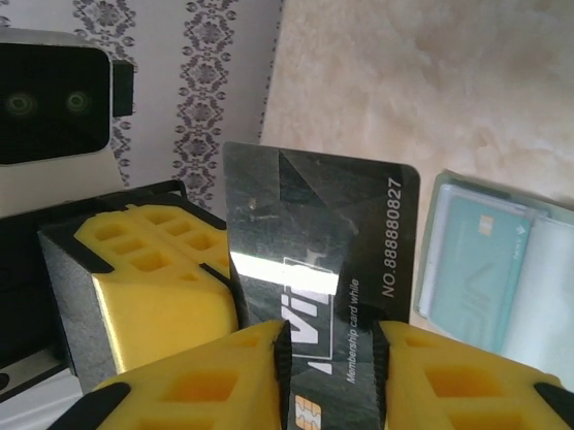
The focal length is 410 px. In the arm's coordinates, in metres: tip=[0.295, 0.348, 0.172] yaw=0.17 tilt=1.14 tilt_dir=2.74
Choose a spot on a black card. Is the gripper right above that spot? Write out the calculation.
Black card: pixel (320, 244)
Going straight down, the gripper lands at: (353, 336)
Gap right in the image ≈ -0.002 m
Gap up in the image ≈ 0.022 m
Image right, in the arm's axes = (cos(yaw), sin(yaw)) = (cos(0.17), sin(0.17)) = (0.986, 0.169)
Image up, in the arm's axes = (-sin(yaw), cos(yaw)) = (-0.169, 0.986)
Move = gap right · image right + gap up · image up = -0.002 · (0.986, 0.169) + 0.022 · (-0.169, 0.986) = (-0.006, 0.021) m
New position = tip + move = (0.295, 0.348) + (-0.006, 0.021) = (0.289, 0.369) m
Distance to move = √((-0.006)² + 0.021²) = 0.022 m
Lined up (within 0.02 m)? 0.022 ≥ 0.02, so no
